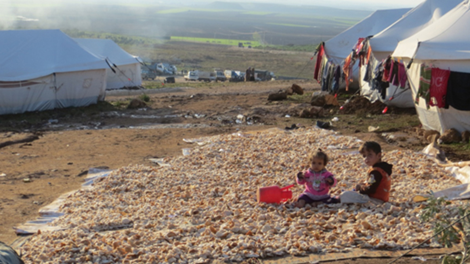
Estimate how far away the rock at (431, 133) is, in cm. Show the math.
Edge pixels: (423, 137), (438, 132)
Actual size ≈ 35.3 cm
Size in pixels = √((438 − 423)² + (137 − 132)²) = 16 px
Focal length ≈ 520 px
Depth = focal length × actual size ÷ size in pixels = 520 × 35.3 ÷ 16 = 1147.2 cm
